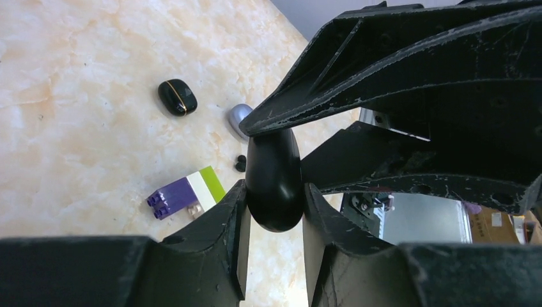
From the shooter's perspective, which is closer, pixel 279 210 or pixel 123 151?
pixel 279 210

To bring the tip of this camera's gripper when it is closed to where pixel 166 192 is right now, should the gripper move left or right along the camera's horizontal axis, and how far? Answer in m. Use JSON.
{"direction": "left", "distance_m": 0.122}

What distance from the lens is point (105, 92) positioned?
13.28 inches

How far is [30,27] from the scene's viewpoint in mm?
311

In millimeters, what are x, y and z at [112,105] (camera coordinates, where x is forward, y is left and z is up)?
(338, 200, 59)

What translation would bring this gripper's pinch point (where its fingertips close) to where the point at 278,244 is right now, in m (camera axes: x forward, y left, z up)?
(0.269, -0.005, -0.119)

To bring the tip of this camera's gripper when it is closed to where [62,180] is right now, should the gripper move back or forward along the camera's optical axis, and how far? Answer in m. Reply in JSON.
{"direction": "forward", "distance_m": 0.129}

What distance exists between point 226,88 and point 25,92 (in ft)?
0.852

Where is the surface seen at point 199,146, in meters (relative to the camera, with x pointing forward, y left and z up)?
(0.393, 0.108, 0.010)

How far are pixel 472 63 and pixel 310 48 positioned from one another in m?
0.079

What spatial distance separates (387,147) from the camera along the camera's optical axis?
0.158 metres

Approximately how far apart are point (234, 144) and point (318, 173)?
29.0 cm

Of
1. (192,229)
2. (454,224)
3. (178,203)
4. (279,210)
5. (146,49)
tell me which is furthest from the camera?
(454,224)

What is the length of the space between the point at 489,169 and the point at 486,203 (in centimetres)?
1.7

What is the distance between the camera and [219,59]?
0.484 m

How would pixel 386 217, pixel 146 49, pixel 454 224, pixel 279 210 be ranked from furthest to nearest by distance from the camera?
pixel 454 224 > pixel 386 217 > pixel 146 49 > pixel 279 210

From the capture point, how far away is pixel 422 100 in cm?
13.9

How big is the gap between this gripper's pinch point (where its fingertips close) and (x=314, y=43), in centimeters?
8.2

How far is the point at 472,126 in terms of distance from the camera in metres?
0.127

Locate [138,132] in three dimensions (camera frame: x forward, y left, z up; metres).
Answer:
(0.345, 0.172, 0.026)

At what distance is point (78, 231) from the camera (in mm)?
271

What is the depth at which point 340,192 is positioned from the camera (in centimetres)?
15.2

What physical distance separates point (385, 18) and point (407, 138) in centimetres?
6.9

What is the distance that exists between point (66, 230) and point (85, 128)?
0.112 meters

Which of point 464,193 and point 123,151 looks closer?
point 464,193

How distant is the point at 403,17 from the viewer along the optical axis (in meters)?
0.113
